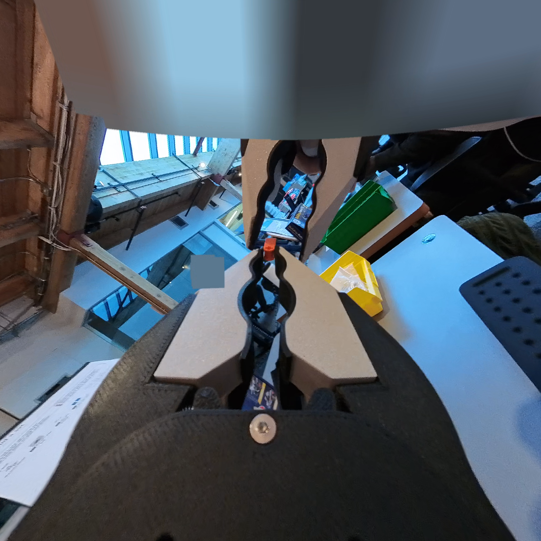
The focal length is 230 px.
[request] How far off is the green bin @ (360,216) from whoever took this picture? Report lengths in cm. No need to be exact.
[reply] 85
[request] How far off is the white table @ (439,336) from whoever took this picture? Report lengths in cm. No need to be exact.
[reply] 40
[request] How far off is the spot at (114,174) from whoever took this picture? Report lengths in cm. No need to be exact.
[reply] 428
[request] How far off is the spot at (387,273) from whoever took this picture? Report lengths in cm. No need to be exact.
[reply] 65
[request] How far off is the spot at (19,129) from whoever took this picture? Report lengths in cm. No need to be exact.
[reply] 209
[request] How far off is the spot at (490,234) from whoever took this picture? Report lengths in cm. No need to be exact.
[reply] 66
